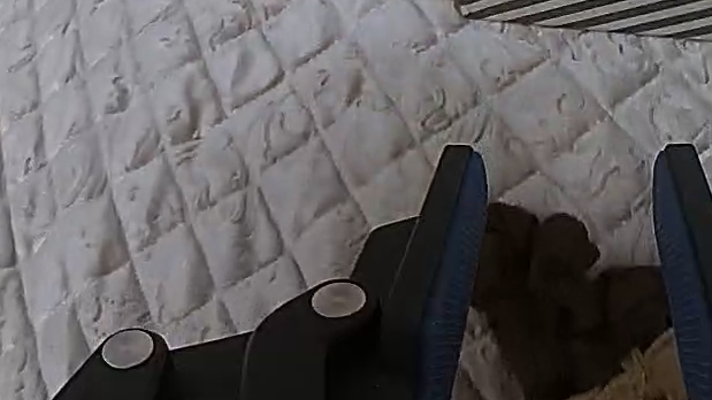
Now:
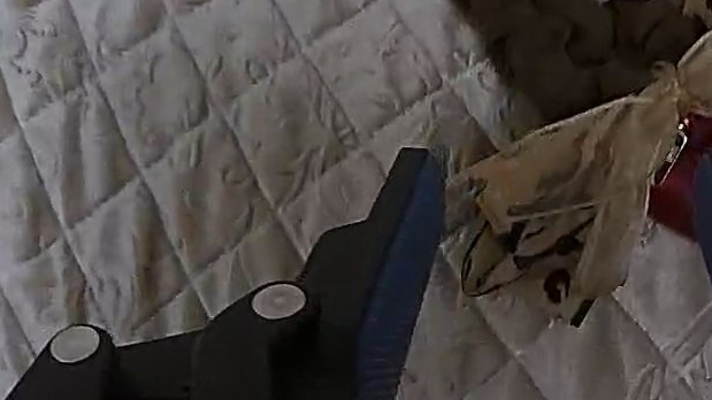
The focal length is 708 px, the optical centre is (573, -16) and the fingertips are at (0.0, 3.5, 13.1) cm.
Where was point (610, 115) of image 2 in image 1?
out of view
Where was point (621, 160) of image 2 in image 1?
out of view
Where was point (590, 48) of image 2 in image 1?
[577, 330]
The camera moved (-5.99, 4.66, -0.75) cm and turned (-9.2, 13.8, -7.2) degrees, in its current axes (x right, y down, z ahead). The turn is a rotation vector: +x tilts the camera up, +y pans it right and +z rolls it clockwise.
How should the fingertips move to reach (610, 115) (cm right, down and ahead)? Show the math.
Same point in image 1: out of view, so can't triangulate
Estimated depth ≈ 16.9 cm
Right of the camera = (x - centre x) * depth / focal length = (610 - 573) * 16.9 / 708 = 0.9 cm
Down from the camera = (y - centre y) * depth / focal length = (115 - (-16)) * 16.9 / 708 = 3.1 cm
From the fingertips = (right, down, depth) - fingertips = (0.9, 3.1, 16.9) - (0.0, 3.5, 13.1) = (0.9, -0.4, 3.8) cm
Is that point where the fingertips would close? no
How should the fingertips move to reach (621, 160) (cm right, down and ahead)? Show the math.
Same point in image 1: out of view, so can't triangulate
Estimated depth ≈ 16.3 cm
Right of the camera = (x - centre x) * depth / focal length = (621 - 573) * 16.3 / 708 = 1.1 cm
Down from the camera = (y - centre y) * depth / focal length = (160 - (-16)) * 16.3 / 708 = 4.1 cm
From the fingertips = (right, down, depth) - fingertips = (1.1, 4.1, 16.3) - (0.0, 3.5, 13.1) = (1.1, 0.6, 3.2) cm
Is that point where the fingertips would close? no
